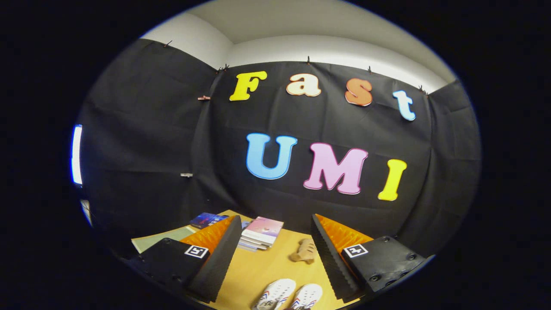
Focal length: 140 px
How far away does the spot at pixel 280,231 sit from the point where this was shot? -> 29.9 inches.
How far away does the spot at pixel 332,97 sit from the point where this was shot? -> 31.9 inches.
How far away does the spot at pixel 224,118 sit from the point where this was shot? -> 42.3 inches.
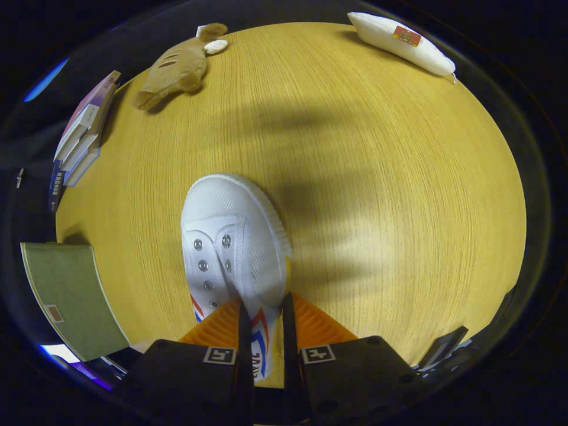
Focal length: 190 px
How far away does the wooden table at 388,177 sit from the point where this was shot? -> 5.9 inches.
How far away does the spot at pixel 396,274 sit from the point where this was shot? -> 5.6 inches.
How far away does the spot at pixel 390,162 sit from the point where this was shot? -> 5.9 inches.
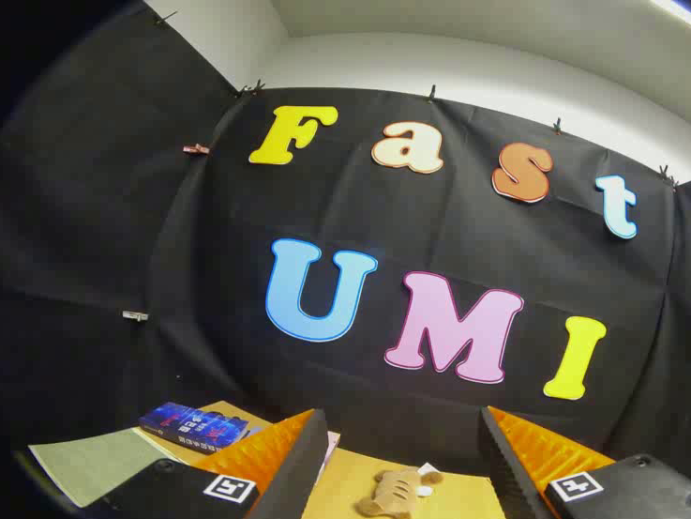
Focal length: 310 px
How far away does the blue book at 192,426 sit from the point where this was shot? -> 23.5 inches.
How far away does the tan plush toy at 397,494 sit from the point where this was shot? -> 17.7 inches.
How far away does the spot at pixel 643,179 sit from the point where this was shot? -> 28.7 inches.
